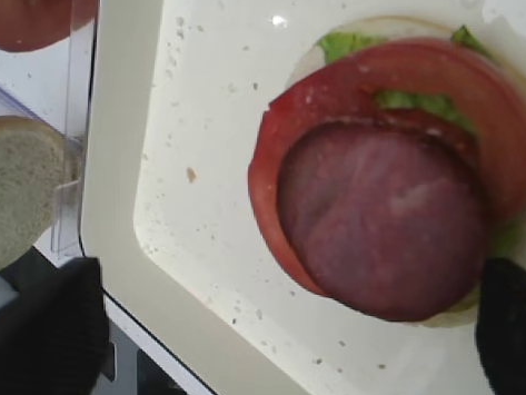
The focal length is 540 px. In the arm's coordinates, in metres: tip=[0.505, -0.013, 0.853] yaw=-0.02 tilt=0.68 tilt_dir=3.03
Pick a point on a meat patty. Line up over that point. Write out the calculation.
Meat patty: pixel (379, 217)
Where the gripper would land: (369, 244)
Gap right in the image ≈ 0.002 m
Gap up in the image ≈ 0.008 m
Image right, in the arm's axes = (cos(yaw), sin(yaw)) = (cos(-0.02), sin(-0.02)) = (1.000, -0.020)
Image up, in the arm's axes = (-sin(yaw), cos(yaw)) = (0.020, 1.000)
Move = gap right × image right + gap up × image up = 0.002 × (1.000, -0.020) + 0.008 × (0.020, 1.000) = (0.002, 0.008) m
Target = tip + move = (0.505, -0.013) + (0.002, 0.008) = (0.507, -0.005) m
Length of the move = √(0.002² + 0.008²) = 0.008 m
Lined up to begin with (within 0.02 m)? 0.008 < 0.02, so yes
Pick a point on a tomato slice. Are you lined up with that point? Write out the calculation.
Tomato slice: pixel (468, 107)
Where the gripper would land: (369, 244)
Gap right in the image ≈ 0.017 m
Gap up in the image ≈ 0.037 m
Image right, in the arm's axes = (cos(yaw), sin(yaw)) = (cos(-0.02), sin(-0.02)) = (1.000, -0.020)
Image up, in the arm's axes = (-sin(yaw), cos(yaw)) = (0.020, 1.000)
Move = gap right × image right + gap up × image up = 0.017 × (1.000, -0.020) + 0.037 × (0.020, 1.000) = (0.018, 0.037) m
Target = tip + move = (0.505, -0.013) + (0.018, 0.037) = (0.523, 0.024) m
Length of the move = √(0.018² + 0.037²) = 0.041 m
Lined up (within 0.02 m)? 0.041 ≥ 0.02, so no
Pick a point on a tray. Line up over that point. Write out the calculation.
Tray: pixel (200, 68)
Where the gripper would land: (369, 244)
Gap right in the image ≈ -0.100 m
Gap up in the image ≈ 0.031 m
Image right, in the arm's axes = (cos(yaw), sin(yaw)) = (cos(-0.02), sin(-0.02)) = (1.000, -0.020)
Image up, in the arm's axes = (-sin(yaw), cos(yaw)) = (0.020, 1.000)
Move = gap right × image right + gap up × image up = -0.100 × (1.000, -0.020) + 0.031 × (0.020, 1.000) = (-0.099, 0.033) m
Target = tip + move = (0.505, -0.013) + (-0.099, 0.033) = (0.406, 0.020) m
Length of the move = √((-0.099)² + 0.033²) = 0.104 m
Lined up to begin with (within 0.02 m)? 0.104 ≥ 0.02, so no
